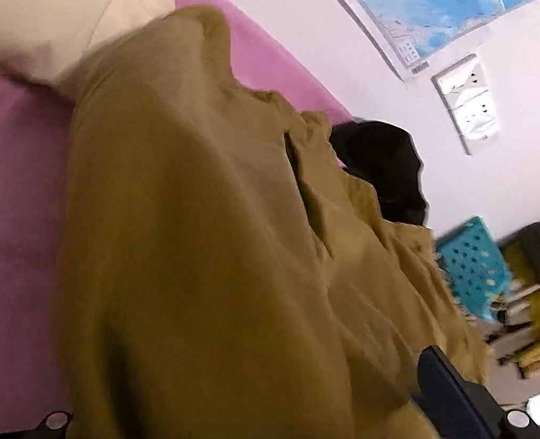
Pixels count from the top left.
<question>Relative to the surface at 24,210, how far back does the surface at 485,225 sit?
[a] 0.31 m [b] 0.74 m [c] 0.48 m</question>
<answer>[b] 0.74 m</answer>
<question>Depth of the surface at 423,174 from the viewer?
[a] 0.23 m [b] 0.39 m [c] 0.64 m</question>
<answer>[c] 0.64 m</answer>
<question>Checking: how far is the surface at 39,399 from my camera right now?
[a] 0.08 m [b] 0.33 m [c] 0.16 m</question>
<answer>[a] 0.08 m</answer>
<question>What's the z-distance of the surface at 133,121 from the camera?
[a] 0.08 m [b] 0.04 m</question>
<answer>[a] 0.08 m</answer>
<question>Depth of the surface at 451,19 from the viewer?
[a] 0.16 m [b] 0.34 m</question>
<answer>[b] 0.34 m</answer>
